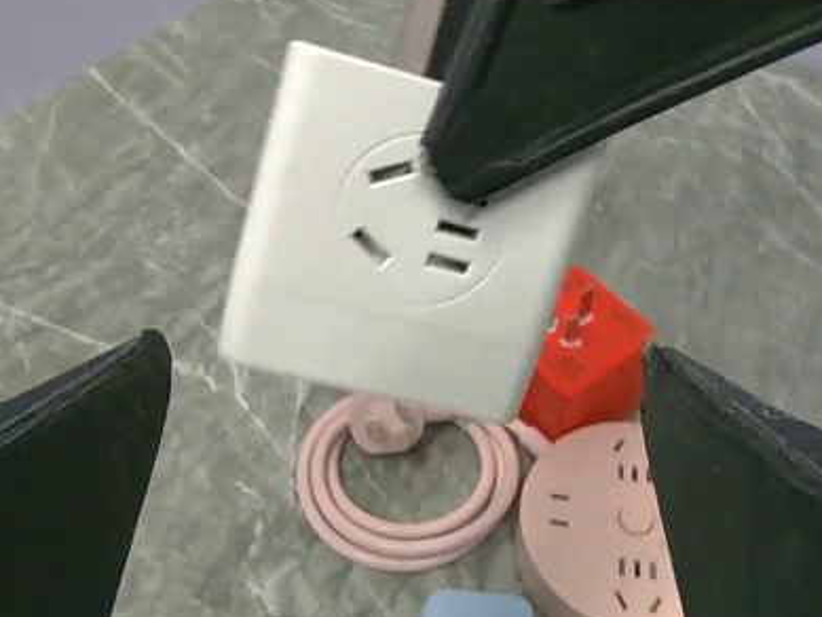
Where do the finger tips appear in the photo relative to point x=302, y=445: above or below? above
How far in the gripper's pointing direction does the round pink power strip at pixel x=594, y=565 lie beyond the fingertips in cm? 4.0
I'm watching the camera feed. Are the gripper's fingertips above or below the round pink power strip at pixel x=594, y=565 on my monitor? above
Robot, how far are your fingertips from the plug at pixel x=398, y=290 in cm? 1.3
